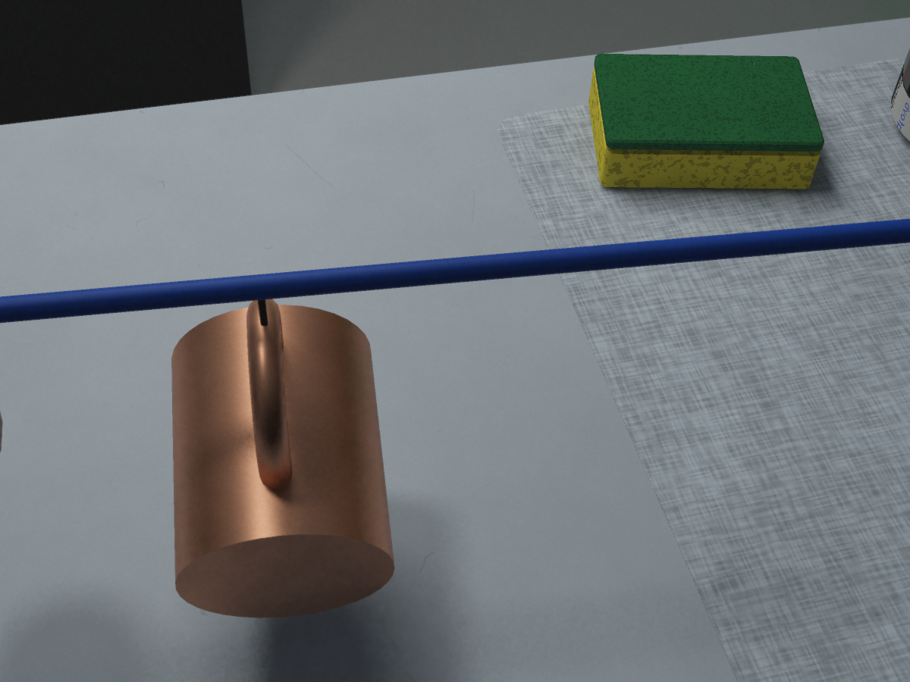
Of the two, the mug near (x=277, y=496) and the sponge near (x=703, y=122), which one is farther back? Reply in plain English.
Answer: The farther one is the sponge.
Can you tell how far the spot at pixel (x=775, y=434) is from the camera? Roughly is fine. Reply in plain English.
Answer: It's 55 centimeters away.
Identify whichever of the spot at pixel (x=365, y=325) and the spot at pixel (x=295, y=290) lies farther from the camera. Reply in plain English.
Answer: The spot at pixel (x=365, y=325).
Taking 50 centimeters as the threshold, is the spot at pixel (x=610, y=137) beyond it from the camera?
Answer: yes
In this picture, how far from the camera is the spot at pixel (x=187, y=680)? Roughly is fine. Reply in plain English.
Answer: That's 47 centimeters.
